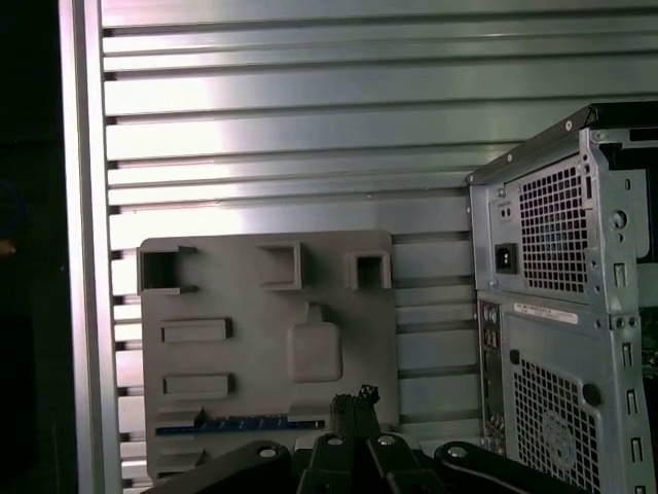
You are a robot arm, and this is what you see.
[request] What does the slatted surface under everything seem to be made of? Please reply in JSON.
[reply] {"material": "metal"}
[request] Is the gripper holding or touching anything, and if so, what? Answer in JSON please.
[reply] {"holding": null, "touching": "unclear", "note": "the dark fingertips are over the lower part of the grey board, and no held object can be clearly seen"}
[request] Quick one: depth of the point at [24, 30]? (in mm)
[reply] It's 1128 mm away.
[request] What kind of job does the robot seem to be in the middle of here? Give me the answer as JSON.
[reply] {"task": "working with computer parts, perhaps assembling or taking apart a desktop PC"}
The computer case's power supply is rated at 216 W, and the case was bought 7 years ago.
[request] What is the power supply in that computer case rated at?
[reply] 216 W
